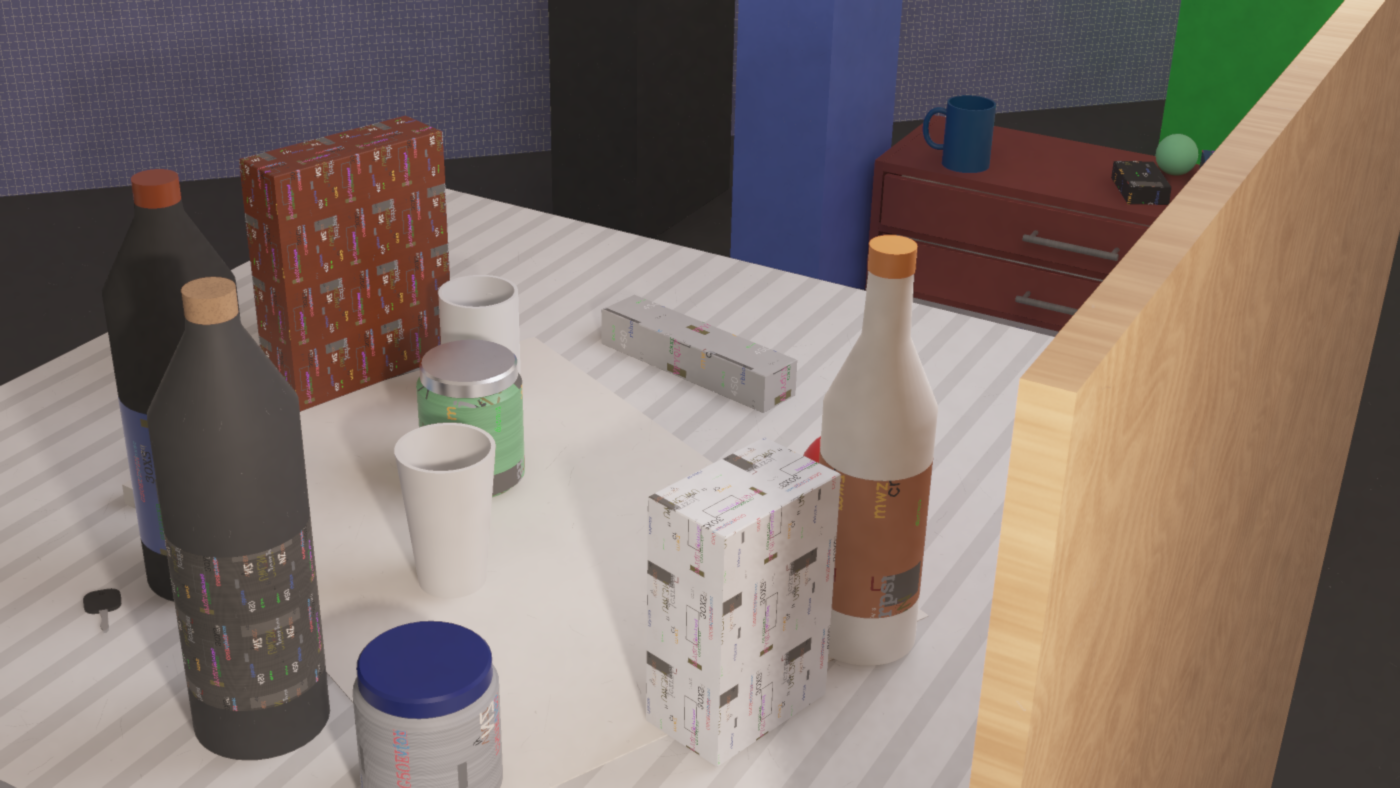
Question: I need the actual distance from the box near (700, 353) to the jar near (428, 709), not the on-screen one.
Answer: 0.60 m.

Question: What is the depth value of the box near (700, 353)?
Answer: 1.54 m.

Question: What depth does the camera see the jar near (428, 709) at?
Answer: 1.00 m.

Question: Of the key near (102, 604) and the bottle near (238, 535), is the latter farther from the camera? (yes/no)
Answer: No.

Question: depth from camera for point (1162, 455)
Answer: 0.75 m.

